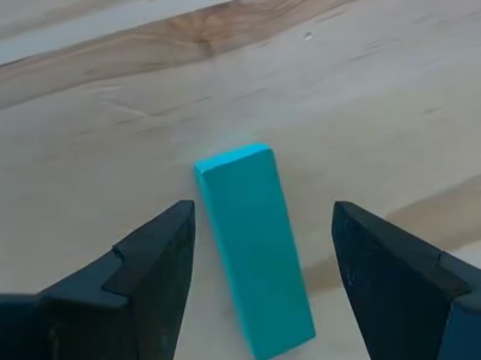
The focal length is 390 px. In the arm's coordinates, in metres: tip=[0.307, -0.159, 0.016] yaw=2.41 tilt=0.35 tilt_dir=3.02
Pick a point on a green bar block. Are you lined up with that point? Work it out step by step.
Green bar block: pixel (254, 248)
Going straight down, the gripper lands at: (250, 204)
Offset right in the image ≈ 0.002 m
Offset up in the image ≈ -0.016 m
Image right, in the arm's axes = (cos(yaw), sin(yaw)) = (cos(2.41), sin(2.41)) = (-0.744, 0.668)
Image up, in the arm's axes = (-sin(yaw), cos(yaw)) = (-0.668, -0.744)
Move = offset right × image right + offset up × image up = 0.002 × (-0.744, 0.668) + (-0.016) × (-0.668, -0.744) = (0.009, 0.013) m
New position = tip + move = (0.307, -0.159) + (0.009, 0.013) = (0.316, -0.146) m
Distance to move = √(0.009² + 0.013²) = 0.016 m
Lined up (within 0.02 m)? 0.016 < 0.02, so yes
